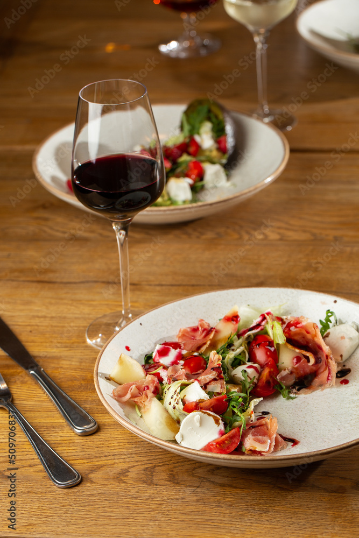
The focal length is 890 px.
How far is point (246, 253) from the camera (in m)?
0.874
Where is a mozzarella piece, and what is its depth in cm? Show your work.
Pixel: (199, 429)
Edge pixels: (176, 440), (221, 419)
Size in the image = √((221 - 176)² + (440 - 419)²) = 50 px
Actual size ≈ 3.4 cm
Distance from the camera = focal length · actual size / size in the image = 890 · 3.4 / 50 = 60.5 cm
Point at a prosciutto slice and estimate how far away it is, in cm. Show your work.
Pixel: (312, 353)
Edge pixels: (296, 317), (317, 388)
Size in the image = √((317 - 296)² + (388 - 317)²) = 74 px
Actual size ≈ 5.6 cm
Distance from the camera = focal length · actual size / size in the image = 890 · 5.6 / 74 = 67.4 cm
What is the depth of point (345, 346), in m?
0.685
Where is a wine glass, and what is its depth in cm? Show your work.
Pixel: (115, 172)
Edge pixels: (100, 346), (117, 79)
Size in the image = √((117 - 100)² + (346 - 79)²) = 268 px
Actual size ≈ 21.1 cm
Distance from the camera = focal length · actual size / size in the image = 890 · 21.1 / 268 = 70.1 cm
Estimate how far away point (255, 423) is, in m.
0.621
